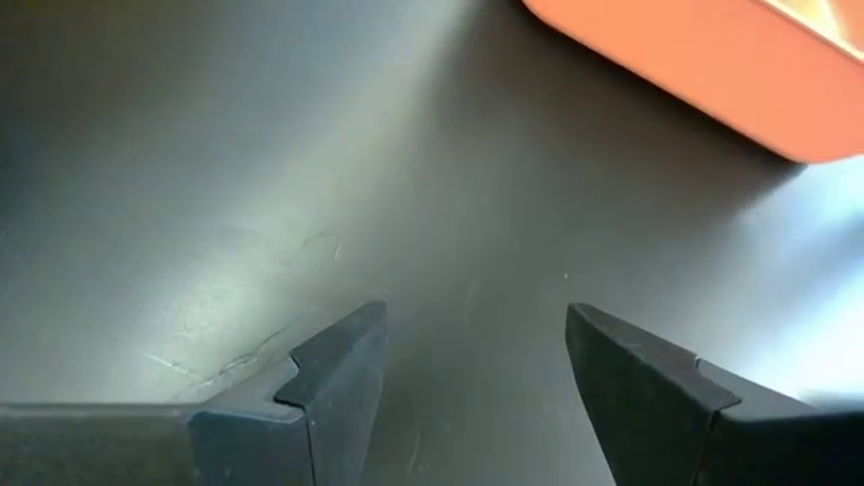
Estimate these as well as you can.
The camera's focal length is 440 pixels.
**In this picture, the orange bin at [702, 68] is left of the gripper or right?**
right

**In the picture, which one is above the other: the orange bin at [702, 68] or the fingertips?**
the orange bin at [702, 68]

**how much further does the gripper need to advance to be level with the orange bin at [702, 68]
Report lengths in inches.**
5.3

